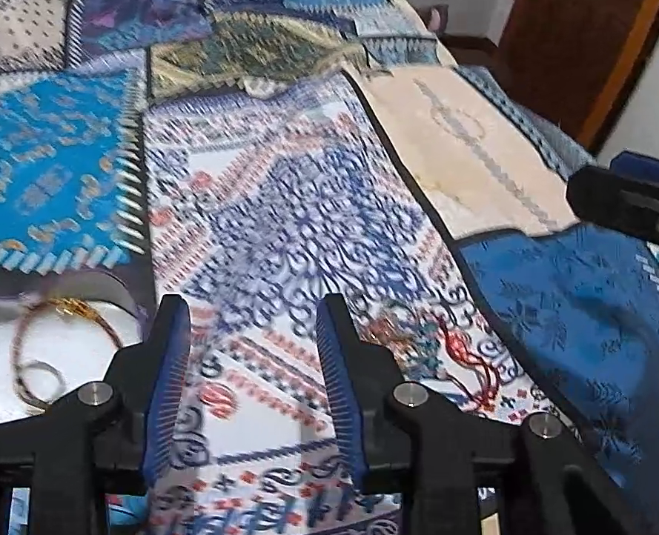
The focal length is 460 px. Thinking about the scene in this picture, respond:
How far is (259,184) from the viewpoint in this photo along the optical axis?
0.276 metres

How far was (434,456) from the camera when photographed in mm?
71

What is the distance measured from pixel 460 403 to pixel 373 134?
190 mm

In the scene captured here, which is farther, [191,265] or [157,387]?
[191,265]

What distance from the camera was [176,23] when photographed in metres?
0.541

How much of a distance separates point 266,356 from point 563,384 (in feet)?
0.429

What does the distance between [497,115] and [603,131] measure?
1030 millimetres

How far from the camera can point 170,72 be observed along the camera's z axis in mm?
387

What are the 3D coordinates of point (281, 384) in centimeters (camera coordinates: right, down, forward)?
(-1.8, 4.8, 17.9)

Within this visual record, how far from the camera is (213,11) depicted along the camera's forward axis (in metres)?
0.568

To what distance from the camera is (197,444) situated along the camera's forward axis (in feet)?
0.516

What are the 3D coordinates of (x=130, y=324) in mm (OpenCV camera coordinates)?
(-89, 28, 193)

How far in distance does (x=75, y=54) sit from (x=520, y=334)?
0.543 metres

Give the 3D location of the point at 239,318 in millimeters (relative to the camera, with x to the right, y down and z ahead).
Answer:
(-38, 23, 195)

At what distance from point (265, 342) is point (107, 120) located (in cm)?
22.5

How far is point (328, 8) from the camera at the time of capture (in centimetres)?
62.8

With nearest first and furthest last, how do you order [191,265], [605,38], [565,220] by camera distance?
[191,265], [565,220], [605,38]

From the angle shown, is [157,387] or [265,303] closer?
[157,387]

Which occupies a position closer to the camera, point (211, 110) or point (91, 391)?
point (91, 391)

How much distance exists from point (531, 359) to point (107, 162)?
26.9 centimetres

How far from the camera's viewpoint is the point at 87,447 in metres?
0.064

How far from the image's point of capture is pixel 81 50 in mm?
452

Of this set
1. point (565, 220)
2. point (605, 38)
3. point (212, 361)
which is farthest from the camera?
point (605, 38)
